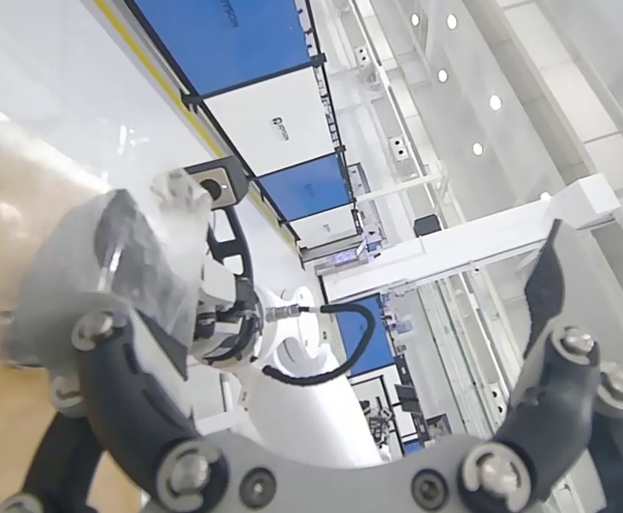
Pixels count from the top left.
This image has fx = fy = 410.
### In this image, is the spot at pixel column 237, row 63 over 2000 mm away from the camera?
yes

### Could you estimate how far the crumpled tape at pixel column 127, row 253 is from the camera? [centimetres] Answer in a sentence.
The distance from the camera to the crumpled tape at pixel column 127, row 253 is 10.1 cm.

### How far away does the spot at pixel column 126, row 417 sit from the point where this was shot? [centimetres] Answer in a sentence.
Measured from the camera, the spot at pixel column 126, row 417 is 7.4 cm away.

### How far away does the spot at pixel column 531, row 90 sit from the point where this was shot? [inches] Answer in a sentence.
Along the camera's viewing axis, the spot at pixel column 531, row 90 is 187.3 in out.

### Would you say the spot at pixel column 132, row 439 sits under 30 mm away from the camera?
no

